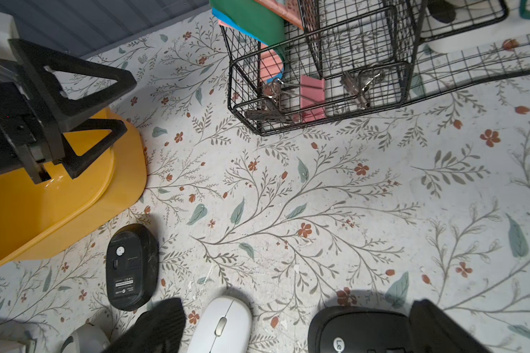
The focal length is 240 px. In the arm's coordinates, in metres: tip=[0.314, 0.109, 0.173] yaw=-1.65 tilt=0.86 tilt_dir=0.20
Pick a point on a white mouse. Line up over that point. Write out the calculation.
White mouse: pixel (218, 343)
Spot straight below the gripper: (349, 287)
Gap right in the image ≈ -0.132 m
Gap up in the image ≈ -0.052 m
Image right, in the arm's axes = (cos(yaw), sin(yaw)) = (cos(-1.65), sin(-1.65)) = (-0.079, -0.997)
Image up, in the arm's axes = (-sin(yaw), cos(yaw)) = (0.997, -0.079)
Move = gap right × image right + gap up × image up = -0.132 × (-0.079, -0.997) + (-0.052) × (0.997, -0.079) = (-0.041, 0.136) m
New position = tip + move = (0.314, 0.109) + (-0.041, 0.136) = (0.273, 0.245) m
Distance to move = √((-0.041)² + 0.136²) = 0.142 m
Lined up already (within 0.02 m)? 0.142 ≥ 0.02, so no
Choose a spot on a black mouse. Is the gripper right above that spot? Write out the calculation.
Black mouse: pixel (364, 346)
Spot straight below the gripper: (349, 287)
Gap right in the image ≈ 0.013 m
Gap up in the image ≈ -0.041 m
Image right, in the arm's axes = (cos(yaw), sin(yaw)) = (cos(-1.65), sin(-1.65)) = (-0.079, -0.997)
Image up, in the arm's axes = (-sin(yaw), cos(yaw)) = (0.997, -0.079)
Move = gap right × image right + gap up × image up = 0.013 × (-0.079, -0.997) + (-0.041) × (0.997, -0.079) = (-0.042, -0.010) m
New position = tip + move = (0.314, 0.109) + (-0.042, -0.010) = (0.272, 0.099) m
Distance to move = √((-0.042)² + (-0.010)²) = 0.043 m
Lined up (within 0.02 m)? 0.043 ≥ 0.02, so no
